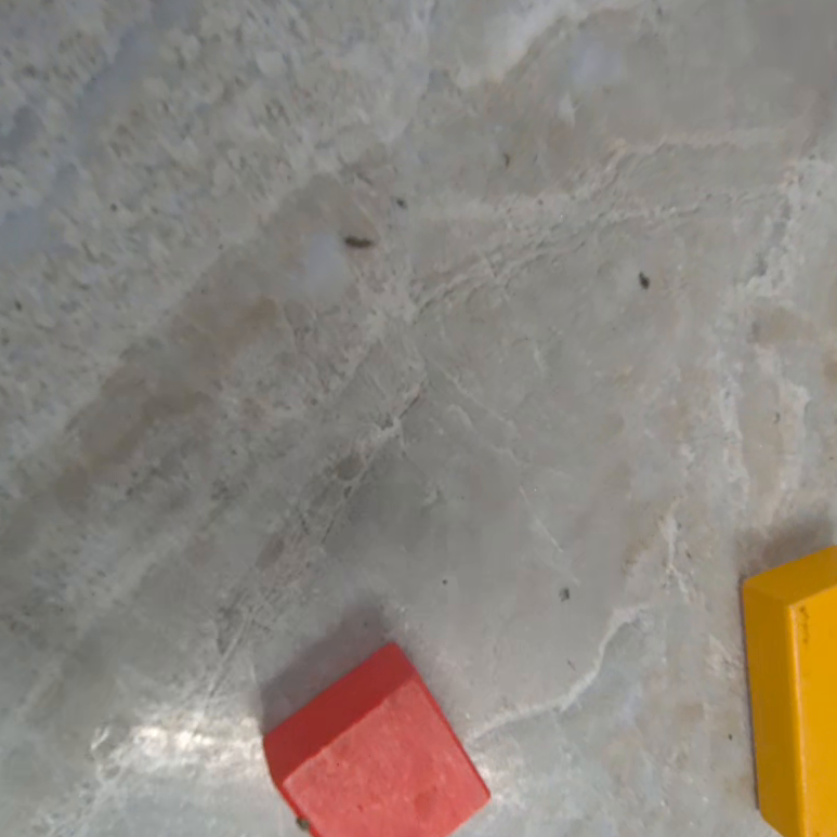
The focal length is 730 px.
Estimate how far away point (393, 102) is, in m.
0.122
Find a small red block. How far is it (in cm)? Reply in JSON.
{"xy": [371, 766], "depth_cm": 12.6}
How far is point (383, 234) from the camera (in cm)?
12.5
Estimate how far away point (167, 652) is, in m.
0.125
